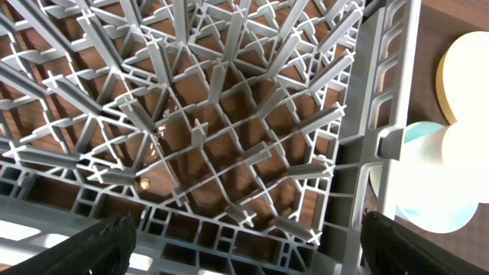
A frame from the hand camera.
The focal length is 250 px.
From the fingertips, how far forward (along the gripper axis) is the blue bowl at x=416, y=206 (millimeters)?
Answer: 147 mm.
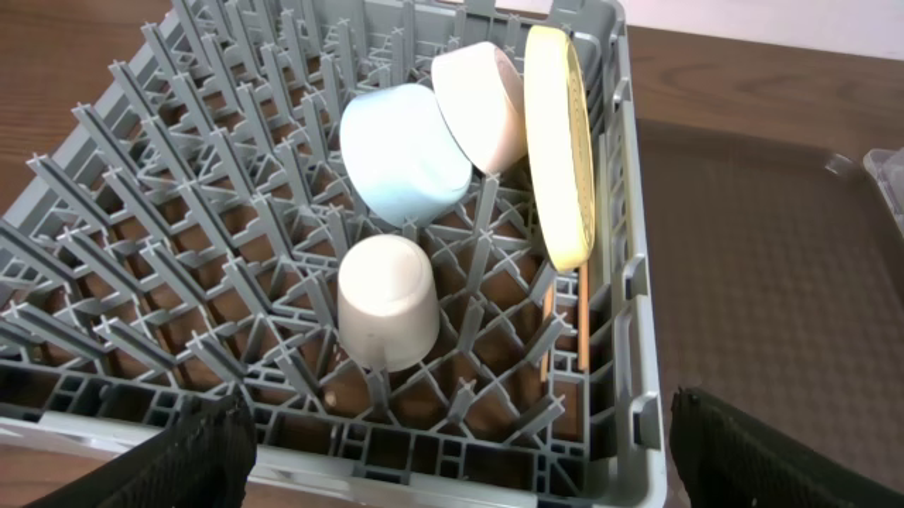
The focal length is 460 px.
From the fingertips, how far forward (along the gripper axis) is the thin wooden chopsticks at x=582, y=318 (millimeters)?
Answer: 243 mm.
